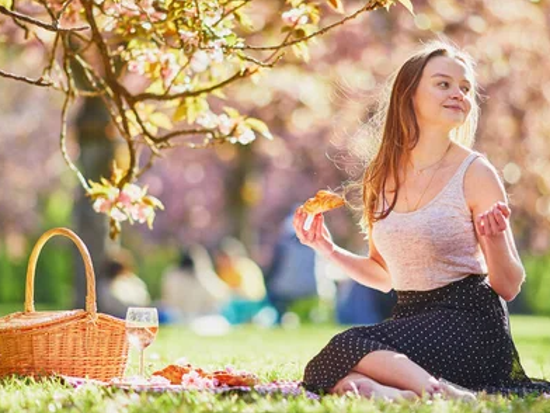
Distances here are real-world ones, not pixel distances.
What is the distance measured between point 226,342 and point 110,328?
5581mm

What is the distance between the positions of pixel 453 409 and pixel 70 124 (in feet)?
82.8

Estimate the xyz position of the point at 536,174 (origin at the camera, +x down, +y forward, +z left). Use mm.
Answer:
(-547, 21423, -4532)

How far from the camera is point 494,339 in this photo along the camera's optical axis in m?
5.23

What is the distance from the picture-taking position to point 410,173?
5.62 metres

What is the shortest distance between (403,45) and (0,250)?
2104cm

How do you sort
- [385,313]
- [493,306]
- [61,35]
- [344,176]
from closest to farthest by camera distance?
[493,306] → [61,35] → [385,313] → [344,176]

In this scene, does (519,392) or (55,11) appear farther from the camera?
(55,11)

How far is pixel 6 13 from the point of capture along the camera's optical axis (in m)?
5.61

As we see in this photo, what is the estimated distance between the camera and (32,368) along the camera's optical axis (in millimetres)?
5496

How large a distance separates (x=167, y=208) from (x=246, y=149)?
40.0 ft

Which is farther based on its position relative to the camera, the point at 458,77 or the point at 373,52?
the point at 373,52

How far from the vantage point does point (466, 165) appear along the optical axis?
5421 mm

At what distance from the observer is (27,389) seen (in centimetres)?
488

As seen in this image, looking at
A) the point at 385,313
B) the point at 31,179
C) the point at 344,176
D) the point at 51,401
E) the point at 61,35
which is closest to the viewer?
the point at 51,401

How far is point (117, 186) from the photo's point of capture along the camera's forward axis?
666 centimetres

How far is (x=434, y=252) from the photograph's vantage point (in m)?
5.33

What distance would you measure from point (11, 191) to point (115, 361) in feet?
89.6

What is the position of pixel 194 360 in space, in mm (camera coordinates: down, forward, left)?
(918, 7375, 482)

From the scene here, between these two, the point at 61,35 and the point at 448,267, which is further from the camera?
the point at 61,35

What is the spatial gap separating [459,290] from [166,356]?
3088mm

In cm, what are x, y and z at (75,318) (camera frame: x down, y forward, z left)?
(50, 552, 90)

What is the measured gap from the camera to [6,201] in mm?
31964
